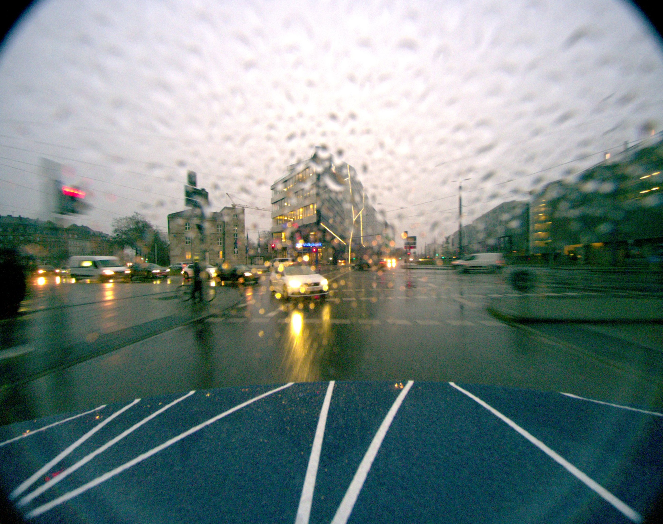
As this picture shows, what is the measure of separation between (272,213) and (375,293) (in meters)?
53.0

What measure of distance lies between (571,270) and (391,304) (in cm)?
2582

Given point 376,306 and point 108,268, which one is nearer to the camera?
point 376,306

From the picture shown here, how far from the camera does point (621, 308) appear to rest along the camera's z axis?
636cm

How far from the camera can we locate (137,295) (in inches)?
464

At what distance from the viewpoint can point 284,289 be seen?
9.43 m

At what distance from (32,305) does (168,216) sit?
61917mm

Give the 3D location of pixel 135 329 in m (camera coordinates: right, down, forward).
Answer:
(-5.10, 1.67, 6.03)

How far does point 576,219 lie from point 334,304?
291 feet

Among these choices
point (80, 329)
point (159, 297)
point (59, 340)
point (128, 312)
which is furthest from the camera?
point (159, 297)

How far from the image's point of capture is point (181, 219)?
186 ft

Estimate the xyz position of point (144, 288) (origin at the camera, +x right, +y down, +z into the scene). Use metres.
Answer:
(-12.25, 1.54, 15.12)

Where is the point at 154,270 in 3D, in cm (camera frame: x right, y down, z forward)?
(-1876, 59, 2449)

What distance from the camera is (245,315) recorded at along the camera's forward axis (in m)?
7.62

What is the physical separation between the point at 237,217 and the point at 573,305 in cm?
6636

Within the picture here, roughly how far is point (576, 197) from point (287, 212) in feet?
260

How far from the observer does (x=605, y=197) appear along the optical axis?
54.5 meters

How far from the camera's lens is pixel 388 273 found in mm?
23016

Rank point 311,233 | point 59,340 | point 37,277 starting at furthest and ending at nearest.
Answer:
point 311,233
point 37,277
point 59,340

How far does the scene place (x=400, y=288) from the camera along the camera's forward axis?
12.4m

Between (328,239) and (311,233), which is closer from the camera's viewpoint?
(328,239)

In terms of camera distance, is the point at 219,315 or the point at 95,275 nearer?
the point at 219,315

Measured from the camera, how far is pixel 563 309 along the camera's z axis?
644 cm
